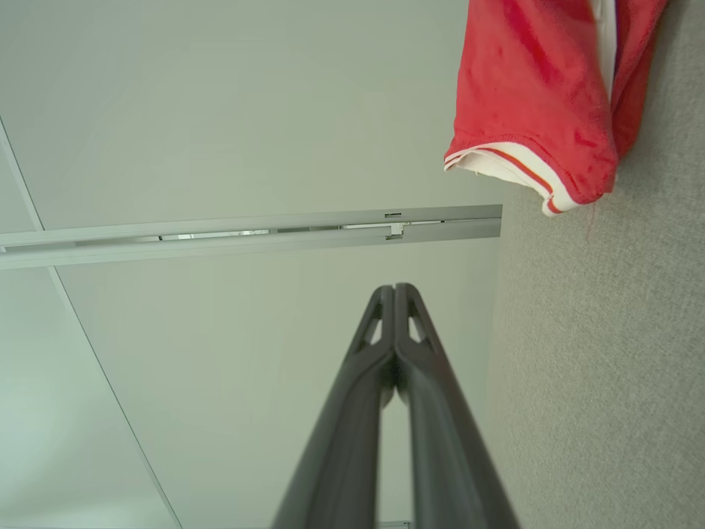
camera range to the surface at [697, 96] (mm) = 116
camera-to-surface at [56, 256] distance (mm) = 625
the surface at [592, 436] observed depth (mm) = 199
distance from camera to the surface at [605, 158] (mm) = 148
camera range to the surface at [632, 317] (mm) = 160
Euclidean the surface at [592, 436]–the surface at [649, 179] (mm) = 146
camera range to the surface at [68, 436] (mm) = 771
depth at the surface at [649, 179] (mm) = 142
